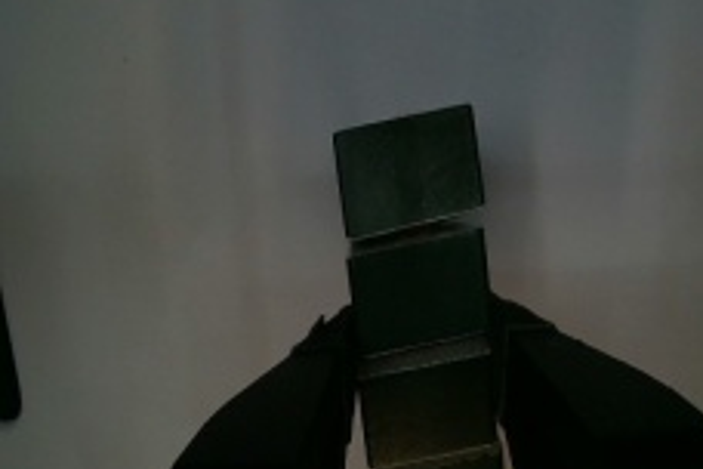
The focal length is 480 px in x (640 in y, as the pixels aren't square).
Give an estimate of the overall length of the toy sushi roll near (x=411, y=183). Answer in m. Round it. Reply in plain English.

The object referred to as the toy sushi roll near (x=411, y=183) is roughly 0.03 m long.

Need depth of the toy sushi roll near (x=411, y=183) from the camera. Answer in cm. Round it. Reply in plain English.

The range from the camera to the toy sushi roll near (x=411, y=183) is 12 cm.

